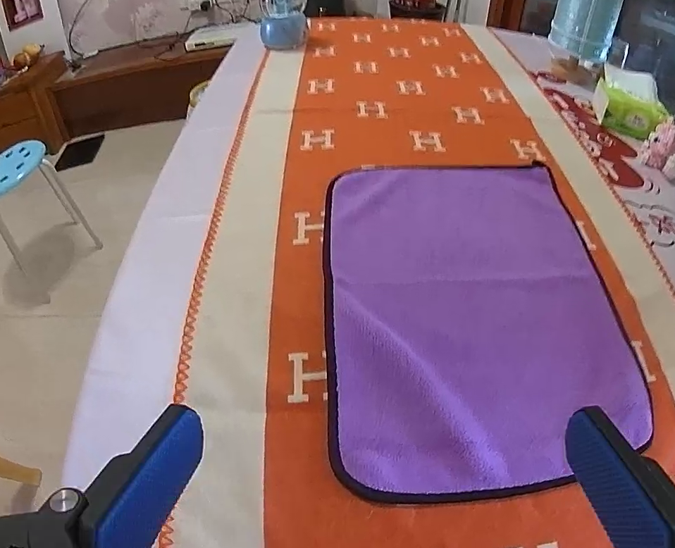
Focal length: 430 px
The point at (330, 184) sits 49.2 cm from the camera.
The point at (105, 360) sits 35.1 cm from the camera.
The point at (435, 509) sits 26.6 cm from the camera.
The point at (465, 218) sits 45.1 cm from the camera.
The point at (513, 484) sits 27.1 cm from the camera.
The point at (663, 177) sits 52.7 cm from the camera.
